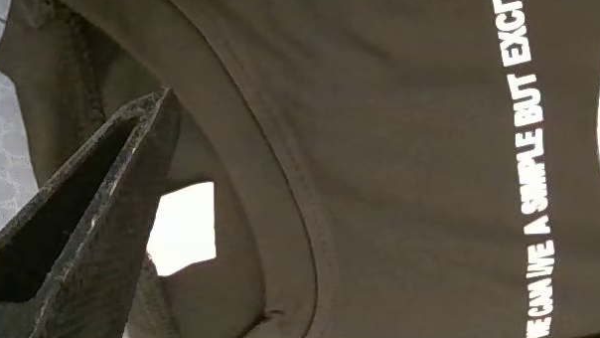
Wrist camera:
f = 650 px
Find the depth of the spot at (245, 64). No need to be exact.
approx. 175 mm

Depth of the spot at (456, 261) from the viewer? No need to be exact.
approx. 204 mm

Tell me how far into the scene the spot at (358, 317) sits, measured from the camera. No need to be exact.
approx. 215 mm

In this picture, how far from the camera is the spot at (557, 285)? No need to be exact.
approx. 210 mm

Measured from the camera, is the spot at (242, 143) farther than the spot at (32, 234)?
yes

